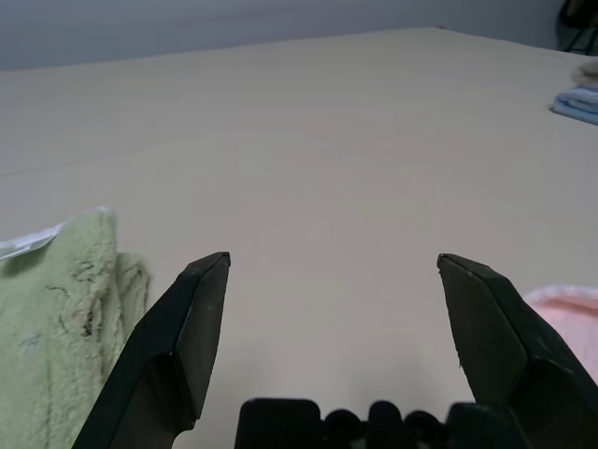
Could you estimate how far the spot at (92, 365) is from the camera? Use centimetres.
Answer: Approx. 15.1 centimetres.
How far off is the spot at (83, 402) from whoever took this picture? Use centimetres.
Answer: Approx. 14.0 centimetres.
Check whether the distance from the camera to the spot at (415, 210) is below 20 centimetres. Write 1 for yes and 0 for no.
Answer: 0
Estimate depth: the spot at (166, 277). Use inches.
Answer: Approx. 10.0 inches.
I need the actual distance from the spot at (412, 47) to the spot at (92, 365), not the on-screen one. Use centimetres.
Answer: Approx. 91.9 centimetres.
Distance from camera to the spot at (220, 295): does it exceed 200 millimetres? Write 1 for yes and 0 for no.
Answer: 0
